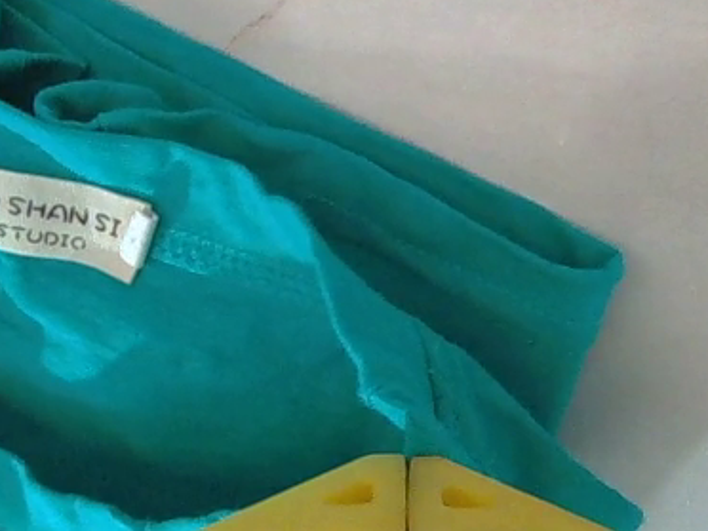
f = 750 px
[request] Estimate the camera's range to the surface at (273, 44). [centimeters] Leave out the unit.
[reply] 15.7
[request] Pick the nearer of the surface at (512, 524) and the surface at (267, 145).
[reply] surface at (512, 524)
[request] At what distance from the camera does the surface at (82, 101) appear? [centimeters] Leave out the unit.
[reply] 14.7
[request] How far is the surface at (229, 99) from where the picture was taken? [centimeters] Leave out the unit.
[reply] 15.7
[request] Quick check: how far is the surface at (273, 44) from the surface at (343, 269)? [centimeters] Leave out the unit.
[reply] 5.7
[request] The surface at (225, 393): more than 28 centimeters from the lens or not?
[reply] no
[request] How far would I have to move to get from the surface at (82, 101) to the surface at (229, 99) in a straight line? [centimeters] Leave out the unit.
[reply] 2.9
